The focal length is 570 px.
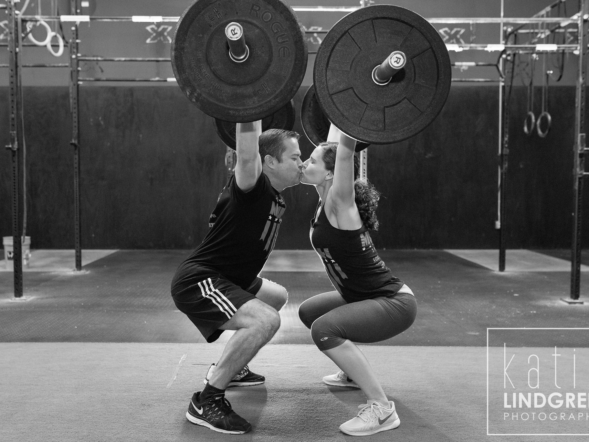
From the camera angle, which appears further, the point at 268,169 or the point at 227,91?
the point at 268,169

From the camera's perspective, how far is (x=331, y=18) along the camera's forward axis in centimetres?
696

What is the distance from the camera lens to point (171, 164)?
7132mm

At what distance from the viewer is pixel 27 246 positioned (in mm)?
5556

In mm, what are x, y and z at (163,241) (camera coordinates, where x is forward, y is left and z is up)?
(7179, 1655, -261)

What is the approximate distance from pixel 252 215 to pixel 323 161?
0.35 m

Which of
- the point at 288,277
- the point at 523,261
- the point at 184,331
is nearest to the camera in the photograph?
the point at 184,331

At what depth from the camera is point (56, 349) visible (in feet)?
9.76

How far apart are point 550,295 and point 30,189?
19.4 ft

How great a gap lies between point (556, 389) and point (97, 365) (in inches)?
81.1

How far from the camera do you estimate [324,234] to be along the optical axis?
2.12 m

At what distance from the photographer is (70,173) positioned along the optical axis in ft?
23.0

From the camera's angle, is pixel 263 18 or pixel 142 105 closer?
pixel 263 18

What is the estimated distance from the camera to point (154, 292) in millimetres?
4533

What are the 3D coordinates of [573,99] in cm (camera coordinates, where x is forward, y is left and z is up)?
(710, -348, 151)

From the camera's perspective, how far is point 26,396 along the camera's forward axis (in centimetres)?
230

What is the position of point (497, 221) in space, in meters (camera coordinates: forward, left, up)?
(6.35, -2.27, 0.00)

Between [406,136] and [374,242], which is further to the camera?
[374,242]

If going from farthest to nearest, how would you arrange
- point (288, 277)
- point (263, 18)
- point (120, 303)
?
point (288, 277) → point (120, 303) → point (263, 18)

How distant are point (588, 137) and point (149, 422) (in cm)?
689

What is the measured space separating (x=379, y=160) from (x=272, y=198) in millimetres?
5227

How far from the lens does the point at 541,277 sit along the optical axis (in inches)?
205

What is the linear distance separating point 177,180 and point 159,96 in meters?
1.06
